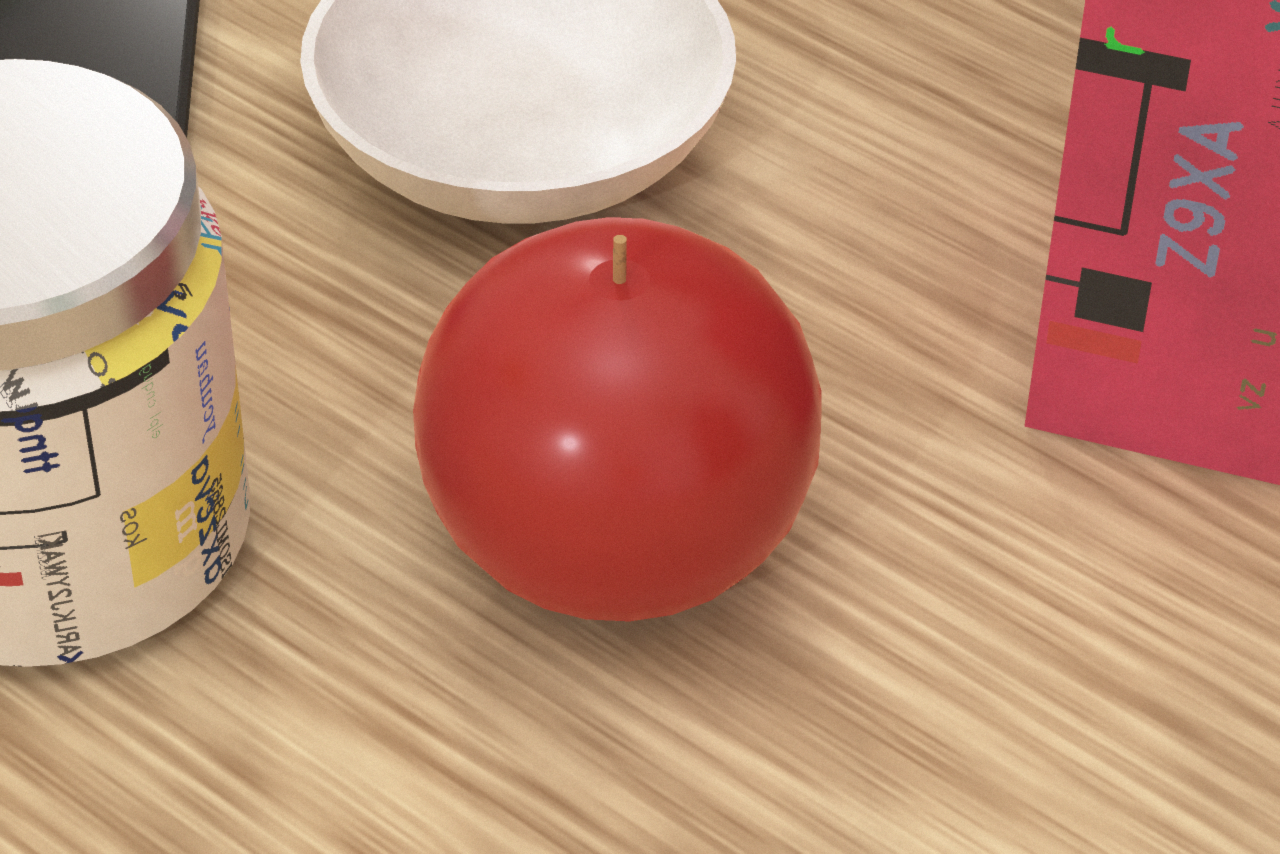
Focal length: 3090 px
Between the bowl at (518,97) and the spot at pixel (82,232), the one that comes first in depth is the spot at pixel (82,232).
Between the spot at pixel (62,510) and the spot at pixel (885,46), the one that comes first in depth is the spot at pixel (62,510).
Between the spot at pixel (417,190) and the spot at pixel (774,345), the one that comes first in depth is the spot at pixel (774,345).
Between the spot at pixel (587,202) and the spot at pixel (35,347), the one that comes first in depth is the spot at pixel (35,347).
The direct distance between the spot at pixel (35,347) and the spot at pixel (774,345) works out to 139mm.
